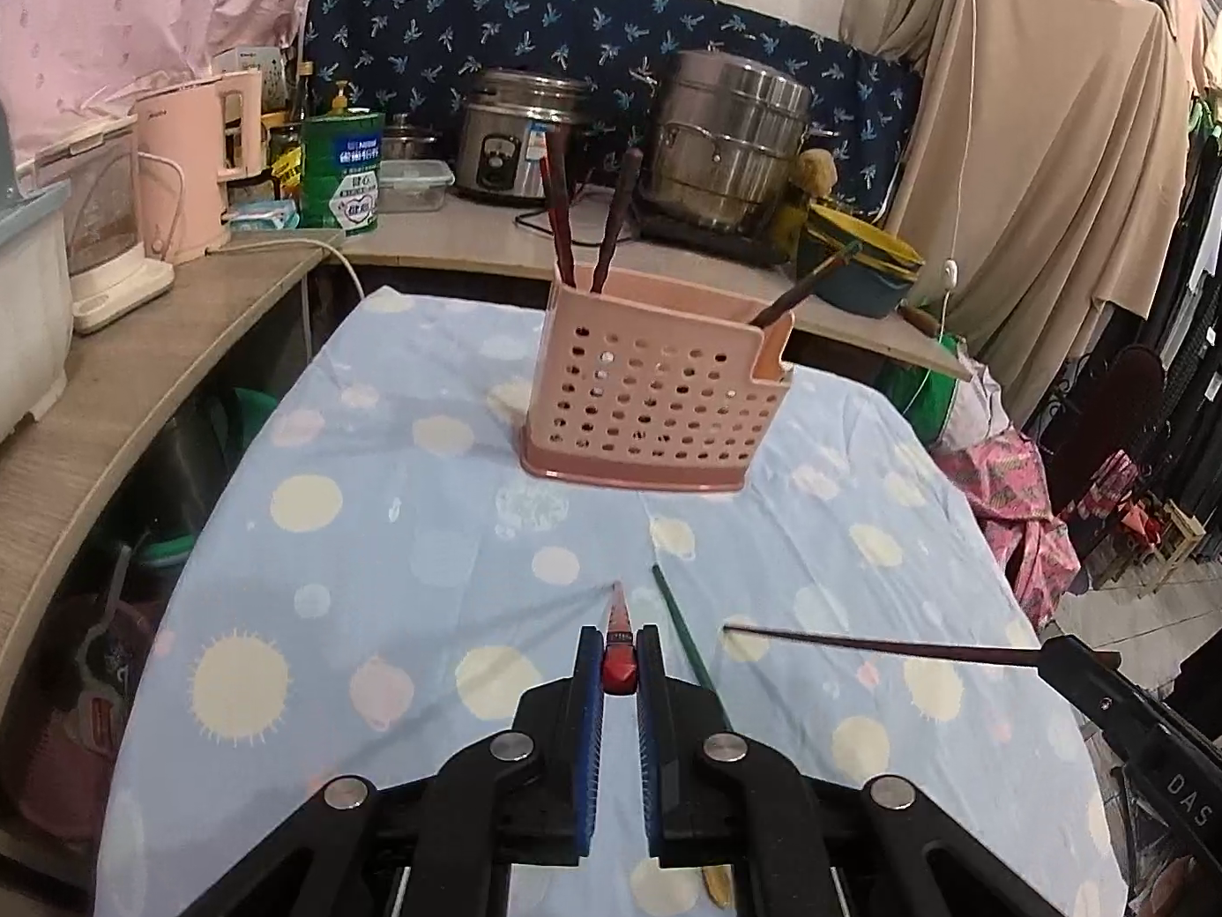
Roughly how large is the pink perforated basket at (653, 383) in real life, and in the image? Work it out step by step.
Actual size ≈ 15.8 cm
Edges: (642, 487), (679, 280)
Size in pixels = √((679 − 642)² + (487 − 280)²) = 210 px
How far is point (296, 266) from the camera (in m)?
0.50
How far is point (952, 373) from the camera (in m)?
0.82
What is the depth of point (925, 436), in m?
0.98
